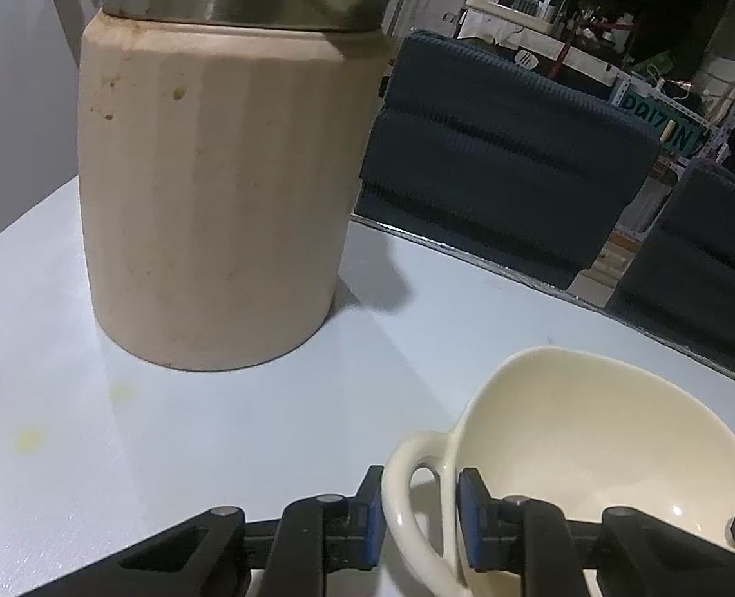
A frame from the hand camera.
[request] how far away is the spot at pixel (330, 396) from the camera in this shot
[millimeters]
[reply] It's roughly 244 millimeters from the lens.
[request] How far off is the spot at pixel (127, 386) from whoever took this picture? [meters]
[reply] 0.220 meters from the camera.
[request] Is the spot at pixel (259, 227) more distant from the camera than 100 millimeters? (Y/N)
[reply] Y
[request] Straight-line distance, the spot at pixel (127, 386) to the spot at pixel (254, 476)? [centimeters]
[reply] It comes to 8.3 centimeters.
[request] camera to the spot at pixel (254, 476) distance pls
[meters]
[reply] It's roughly 0.201 meters from the lens.
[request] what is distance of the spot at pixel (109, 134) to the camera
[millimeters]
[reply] Looks like 159 millimeters.
